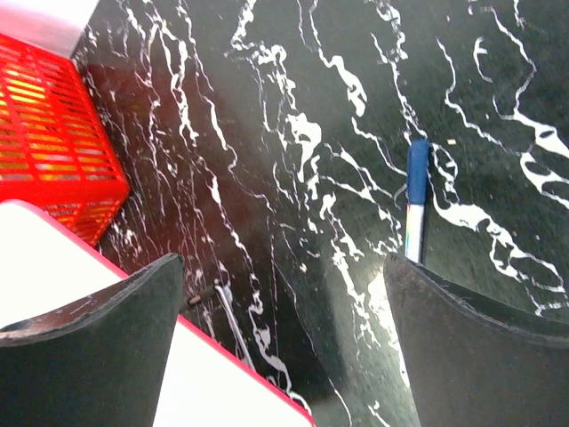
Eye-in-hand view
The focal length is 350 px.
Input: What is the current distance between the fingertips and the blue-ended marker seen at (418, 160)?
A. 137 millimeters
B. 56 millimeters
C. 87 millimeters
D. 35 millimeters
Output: A
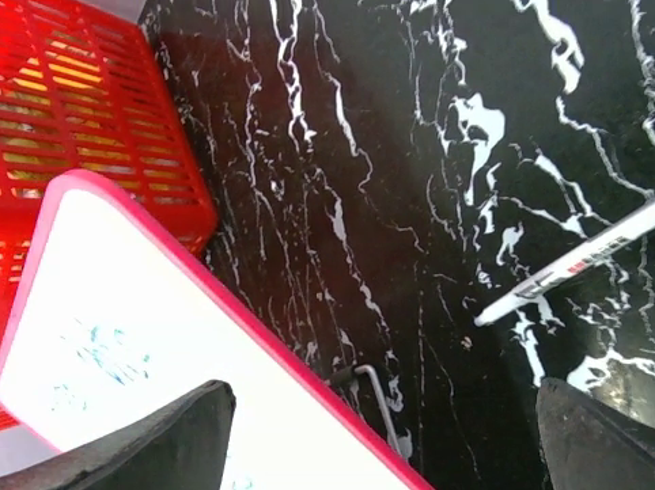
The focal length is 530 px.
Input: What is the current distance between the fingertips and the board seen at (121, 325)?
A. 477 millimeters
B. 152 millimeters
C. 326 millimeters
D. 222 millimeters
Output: B
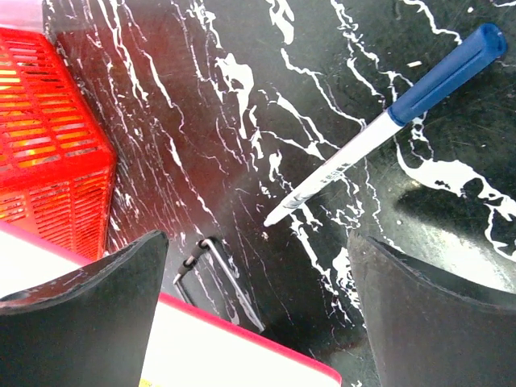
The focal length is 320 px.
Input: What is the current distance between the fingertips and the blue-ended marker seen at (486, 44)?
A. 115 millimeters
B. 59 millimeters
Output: A
